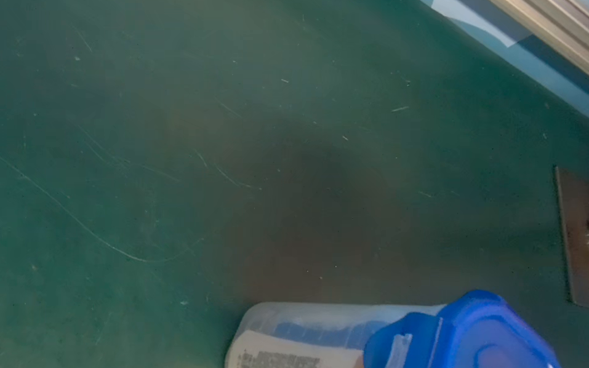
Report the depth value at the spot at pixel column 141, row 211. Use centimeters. I'd estimate 24.5 cm.
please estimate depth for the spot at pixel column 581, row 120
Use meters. The spot at pixel column 581, row 120 sits about 0.613 m away.
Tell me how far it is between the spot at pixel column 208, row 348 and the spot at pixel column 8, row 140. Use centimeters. My estimate is 16.9 cm.
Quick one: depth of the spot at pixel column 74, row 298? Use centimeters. Depth: 21.3 cm.
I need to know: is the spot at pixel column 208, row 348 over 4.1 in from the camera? yes
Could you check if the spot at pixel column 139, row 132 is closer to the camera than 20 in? yes
